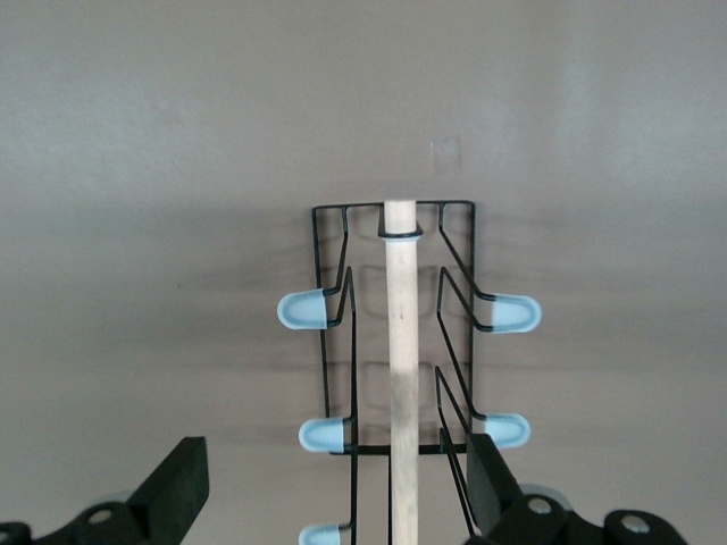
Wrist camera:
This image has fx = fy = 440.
Question: For pixel (41, 323) and the rod at (400, 365), which is farther from the camera?
[a] the rod at (400, 365)
[b] pixel (41, 323)
Answer: b

Question: If I'm looking through this camera, how far away is pixel (31, 304)?
[a] 394 mm
[b] 197 mm
Answer: a

Question: Estimate the camera's range to pixel (468, 99).
[a] 1447 mm
[b] 702 mm
[c] 341 mm
Answer: c

Question: how far is the rod at (400, 365) from pixel (31, 304) in real life
[a] 176 mm
[b] 372 mm
Answer: b

